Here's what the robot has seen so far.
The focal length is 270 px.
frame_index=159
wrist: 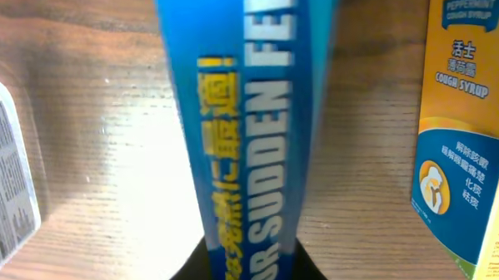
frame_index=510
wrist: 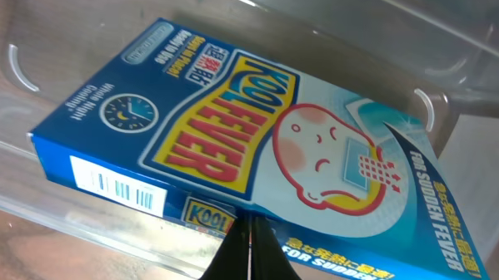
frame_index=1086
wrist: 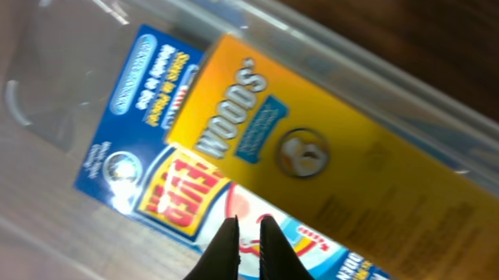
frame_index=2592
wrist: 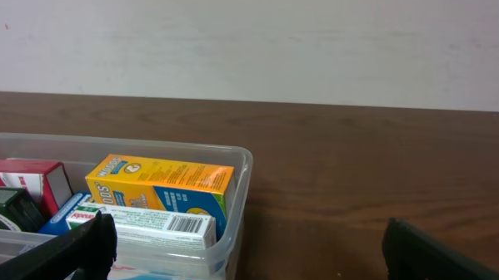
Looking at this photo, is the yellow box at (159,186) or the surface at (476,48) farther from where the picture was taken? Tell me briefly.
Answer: The surface at (476,48), I'd say.
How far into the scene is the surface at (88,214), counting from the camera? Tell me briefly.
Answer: The surface at (88,214) sits about 221 millimeters away.
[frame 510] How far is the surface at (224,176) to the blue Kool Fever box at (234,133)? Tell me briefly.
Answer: Around 21 millimeters, point to point.
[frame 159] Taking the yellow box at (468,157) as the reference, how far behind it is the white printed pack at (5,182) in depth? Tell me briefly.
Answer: It's 38 millimeters deeper.
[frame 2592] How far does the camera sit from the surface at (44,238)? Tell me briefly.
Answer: The depth is 185 millimeters.
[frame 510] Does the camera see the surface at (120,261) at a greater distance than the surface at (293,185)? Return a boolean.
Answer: true
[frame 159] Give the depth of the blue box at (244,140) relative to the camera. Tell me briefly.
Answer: Looks like 53 millimeters.
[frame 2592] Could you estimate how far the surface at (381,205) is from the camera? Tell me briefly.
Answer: Looks like 333 millimeters.
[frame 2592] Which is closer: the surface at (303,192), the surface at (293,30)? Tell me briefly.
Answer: Closer: the surface at (303,192)
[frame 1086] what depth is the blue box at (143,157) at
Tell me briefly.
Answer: Its depth is about 145 millimeters.
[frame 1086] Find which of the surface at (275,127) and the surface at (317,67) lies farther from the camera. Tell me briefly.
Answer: The surface at (317,67) is the more distant one.
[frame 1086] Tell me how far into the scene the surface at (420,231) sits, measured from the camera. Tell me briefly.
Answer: I'd say 84 millimeters.
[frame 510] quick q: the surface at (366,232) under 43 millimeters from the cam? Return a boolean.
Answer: false
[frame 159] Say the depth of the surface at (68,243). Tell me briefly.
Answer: 194 millimeters, roughly.
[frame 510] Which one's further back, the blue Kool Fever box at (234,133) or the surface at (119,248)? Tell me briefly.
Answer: It's the surface at (119,248).
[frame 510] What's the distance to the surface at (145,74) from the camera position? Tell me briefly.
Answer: Maybe 116 millimeters.
